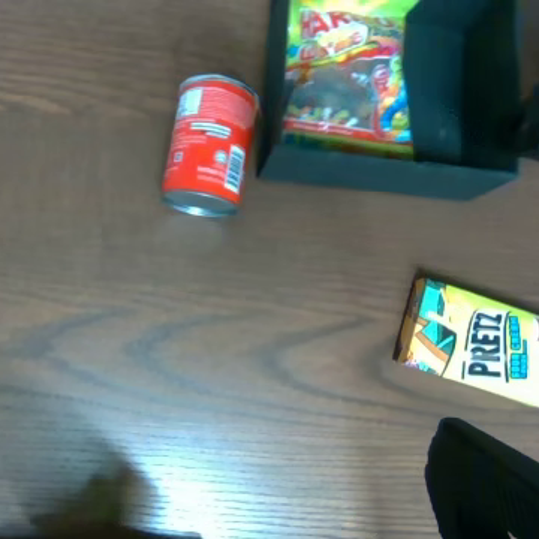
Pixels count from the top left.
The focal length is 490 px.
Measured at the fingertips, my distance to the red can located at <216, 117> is 34 centimetres.
